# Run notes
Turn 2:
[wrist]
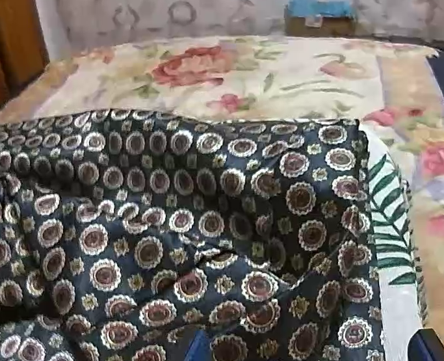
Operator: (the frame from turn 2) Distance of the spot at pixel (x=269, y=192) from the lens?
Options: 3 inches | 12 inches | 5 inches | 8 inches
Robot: 8 inches
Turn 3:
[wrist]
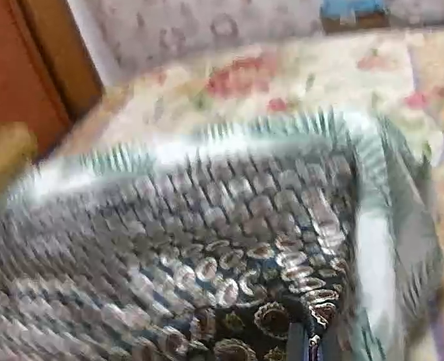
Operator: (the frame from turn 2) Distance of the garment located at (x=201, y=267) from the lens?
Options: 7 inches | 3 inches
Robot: 7 inches
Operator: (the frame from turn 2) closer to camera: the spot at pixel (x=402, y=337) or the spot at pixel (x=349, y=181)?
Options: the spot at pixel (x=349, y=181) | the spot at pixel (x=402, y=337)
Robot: the spot at pixel (x=402, y=337)
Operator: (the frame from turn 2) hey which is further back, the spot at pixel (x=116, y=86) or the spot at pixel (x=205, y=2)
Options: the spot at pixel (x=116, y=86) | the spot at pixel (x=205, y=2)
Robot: the spot at pixel (x=205, y=2)
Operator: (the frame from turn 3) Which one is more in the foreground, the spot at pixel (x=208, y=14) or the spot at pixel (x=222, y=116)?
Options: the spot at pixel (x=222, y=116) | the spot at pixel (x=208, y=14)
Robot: the spot at pixel (x=222, y=116)
